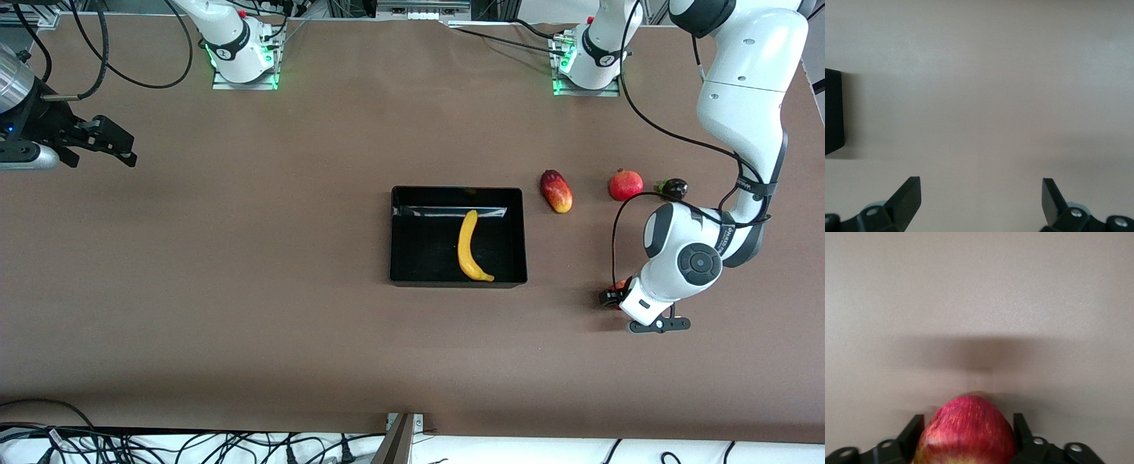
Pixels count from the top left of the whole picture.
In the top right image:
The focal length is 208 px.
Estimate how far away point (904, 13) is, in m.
0.56
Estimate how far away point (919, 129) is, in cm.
59.2
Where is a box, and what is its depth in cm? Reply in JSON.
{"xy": [833, 113], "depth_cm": 54.3}
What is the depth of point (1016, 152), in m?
0.60
